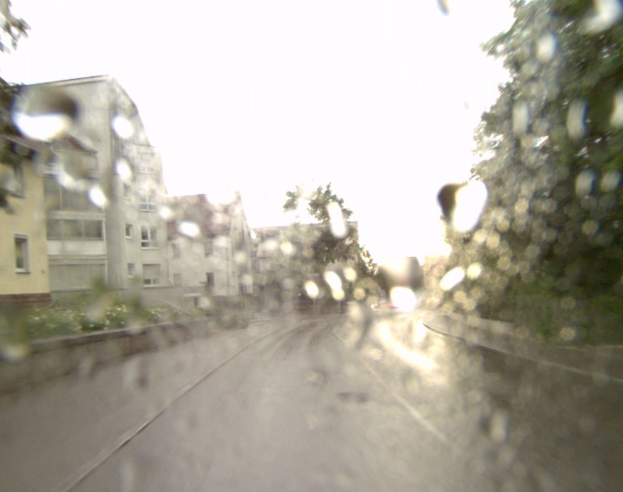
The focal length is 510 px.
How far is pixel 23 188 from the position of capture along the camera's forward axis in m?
19.1

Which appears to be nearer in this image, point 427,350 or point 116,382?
point 116,382

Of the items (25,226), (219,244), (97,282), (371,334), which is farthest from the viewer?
(219,244)

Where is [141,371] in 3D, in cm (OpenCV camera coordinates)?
(-408, 298, 1150)

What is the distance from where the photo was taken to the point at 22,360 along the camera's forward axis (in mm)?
7964

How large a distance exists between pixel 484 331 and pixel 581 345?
794cm

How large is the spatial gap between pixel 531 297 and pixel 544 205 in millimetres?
4340

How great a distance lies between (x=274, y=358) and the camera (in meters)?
14.2

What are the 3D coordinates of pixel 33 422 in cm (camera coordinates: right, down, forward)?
(-383, 241, 642)

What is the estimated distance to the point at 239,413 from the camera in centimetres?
742

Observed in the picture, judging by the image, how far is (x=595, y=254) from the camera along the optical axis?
15961mm

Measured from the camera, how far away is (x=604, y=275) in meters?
15.5

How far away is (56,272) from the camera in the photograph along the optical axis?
29.3 metres

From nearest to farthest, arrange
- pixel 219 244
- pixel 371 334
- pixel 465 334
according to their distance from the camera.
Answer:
pixel 465 334, pixel 371 334, pixel 219 244

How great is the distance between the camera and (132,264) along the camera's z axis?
3438cm

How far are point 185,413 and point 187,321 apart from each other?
45.7 feet

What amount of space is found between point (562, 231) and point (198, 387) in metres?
12.0

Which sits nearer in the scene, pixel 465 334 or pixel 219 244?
pixel 465 334

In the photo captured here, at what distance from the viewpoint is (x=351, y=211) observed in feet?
174

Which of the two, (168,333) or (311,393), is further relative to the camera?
(168,333)

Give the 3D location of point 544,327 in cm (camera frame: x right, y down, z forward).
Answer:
(674, 246, 1526)

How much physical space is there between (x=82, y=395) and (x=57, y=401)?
1.76 ft

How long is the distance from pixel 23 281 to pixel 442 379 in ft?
52.0
